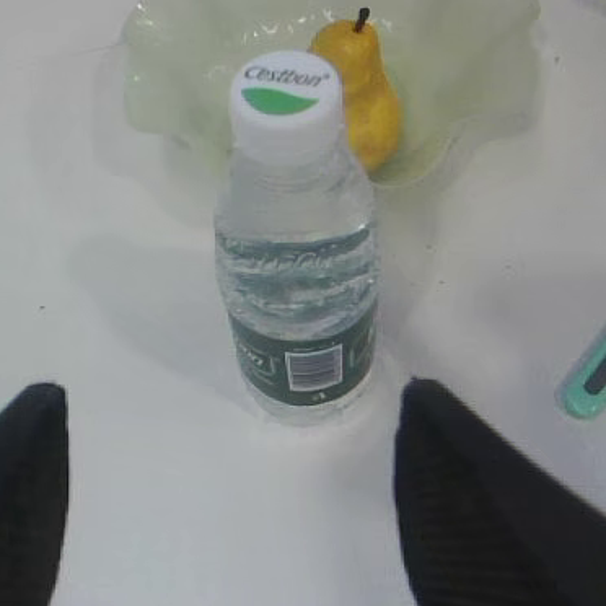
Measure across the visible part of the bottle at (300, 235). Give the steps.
True size ≈ 5.2 cm
Endpoints: (216, 243), (373, 230)
Size in pixels = sqrt((373 - 216)^2 + (243 - 230)^2) = 158 px
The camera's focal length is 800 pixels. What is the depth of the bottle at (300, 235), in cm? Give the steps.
Distance = focal length * true size / size in pixels = 800 * 5.2 / 158 = 26.3 cm
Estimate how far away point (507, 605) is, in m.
0.080
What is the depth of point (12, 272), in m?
0.422
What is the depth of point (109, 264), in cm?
41.6
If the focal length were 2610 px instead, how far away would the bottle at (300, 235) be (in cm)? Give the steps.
Distance = focal length * true size / size in pixels = 2610 * 5.2 / 158 = 85.9 cm
